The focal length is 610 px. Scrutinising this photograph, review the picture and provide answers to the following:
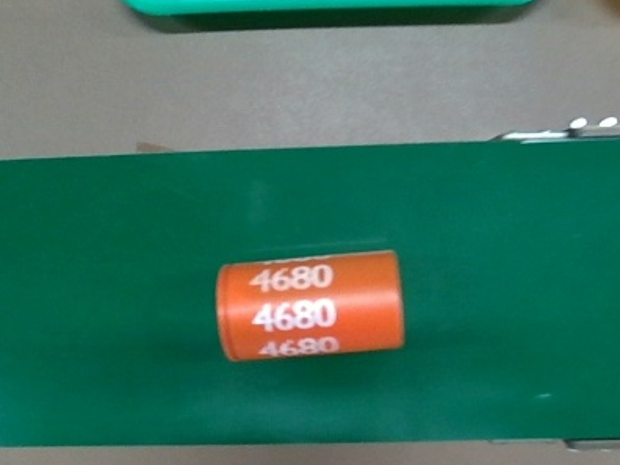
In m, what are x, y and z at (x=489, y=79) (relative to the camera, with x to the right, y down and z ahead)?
(0.106, -0.090, 0.361)

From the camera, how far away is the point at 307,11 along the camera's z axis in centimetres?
36.6

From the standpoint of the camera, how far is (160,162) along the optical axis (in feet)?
0.995

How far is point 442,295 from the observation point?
29.8 cm

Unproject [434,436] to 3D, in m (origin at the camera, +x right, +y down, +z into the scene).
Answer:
(0.063, 0.103, 0.298)

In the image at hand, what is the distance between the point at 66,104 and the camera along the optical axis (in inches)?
14.88

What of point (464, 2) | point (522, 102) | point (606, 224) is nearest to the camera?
point (606, 224)

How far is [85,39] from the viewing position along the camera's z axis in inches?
14.79

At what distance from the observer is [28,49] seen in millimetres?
378

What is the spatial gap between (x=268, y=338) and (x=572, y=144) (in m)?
0.172

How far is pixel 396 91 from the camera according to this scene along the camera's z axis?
365 millimetres

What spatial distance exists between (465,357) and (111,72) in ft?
0.871

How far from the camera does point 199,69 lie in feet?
1.220

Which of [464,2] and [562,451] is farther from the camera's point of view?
[562,451]

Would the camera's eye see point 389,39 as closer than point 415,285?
No

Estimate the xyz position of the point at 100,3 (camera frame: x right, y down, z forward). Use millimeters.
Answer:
(-125, -137, 374)

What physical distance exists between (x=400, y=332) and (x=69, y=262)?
0.555 ft

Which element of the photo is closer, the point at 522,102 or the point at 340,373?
the point at 340,373

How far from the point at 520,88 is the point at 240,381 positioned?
9.17 inches

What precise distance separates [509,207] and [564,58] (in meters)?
0.121

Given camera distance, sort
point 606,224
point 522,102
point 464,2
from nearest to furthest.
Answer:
point 606,224 → point 464,2 → point 522,102

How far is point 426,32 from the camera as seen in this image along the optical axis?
1.189 feet

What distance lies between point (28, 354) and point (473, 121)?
0.279 metres
